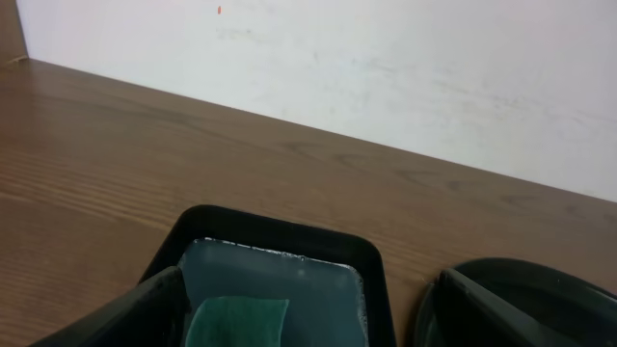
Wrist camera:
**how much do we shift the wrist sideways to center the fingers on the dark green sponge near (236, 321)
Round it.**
left: 5cm

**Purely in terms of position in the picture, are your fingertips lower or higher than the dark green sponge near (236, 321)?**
higher

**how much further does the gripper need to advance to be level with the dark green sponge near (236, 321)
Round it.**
approx. 8cm

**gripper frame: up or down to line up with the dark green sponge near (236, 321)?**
down

